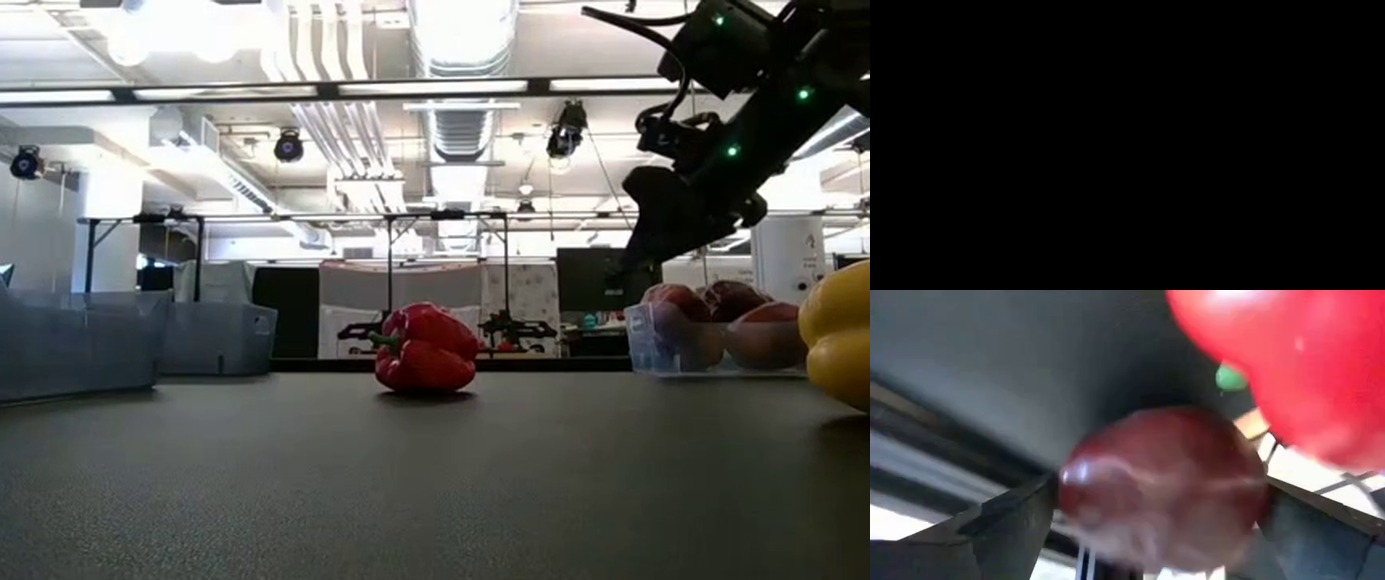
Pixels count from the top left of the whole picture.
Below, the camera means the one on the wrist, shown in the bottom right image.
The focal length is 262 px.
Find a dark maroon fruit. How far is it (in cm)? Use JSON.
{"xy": [1164, 487], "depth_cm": 8.0}
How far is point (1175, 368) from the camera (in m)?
0.110
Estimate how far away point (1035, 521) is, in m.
0.087
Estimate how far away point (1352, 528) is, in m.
0.062
